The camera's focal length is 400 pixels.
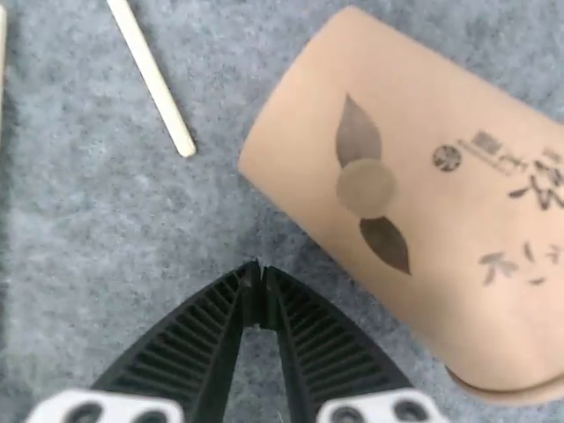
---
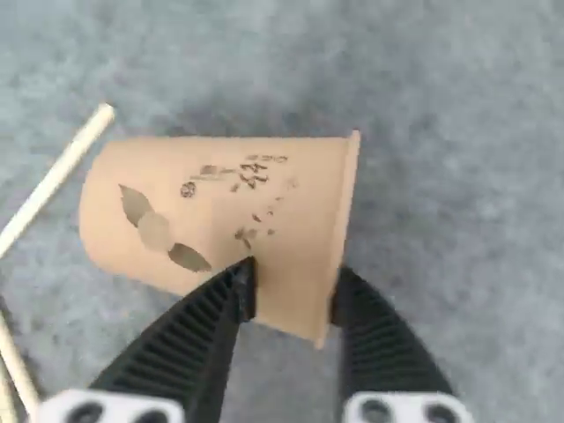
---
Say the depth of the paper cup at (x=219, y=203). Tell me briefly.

About 13.5 cm from the camera.

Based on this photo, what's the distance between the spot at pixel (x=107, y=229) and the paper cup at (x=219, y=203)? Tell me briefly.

roughly 5.8 cm

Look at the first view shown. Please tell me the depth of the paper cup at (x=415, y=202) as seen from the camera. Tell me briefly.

It's 8.4 cm away.

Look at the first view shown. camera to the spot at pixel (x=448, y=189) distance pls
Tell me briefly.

The depth is 8.2 cm.

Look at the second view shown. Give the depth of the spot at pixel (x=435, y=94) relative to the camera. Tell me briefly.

Maybe 17.2 cm.

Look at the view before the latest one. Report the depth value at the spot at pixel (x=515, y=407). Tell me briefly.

It's 14.8 cm away.

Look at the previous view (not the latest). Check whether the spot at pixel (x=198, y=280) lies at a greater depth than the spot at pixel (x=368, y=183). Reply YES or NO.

YES

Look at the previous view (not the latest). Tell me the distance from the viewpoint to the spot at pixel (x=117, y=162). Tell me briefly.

Around 13.0 cm.

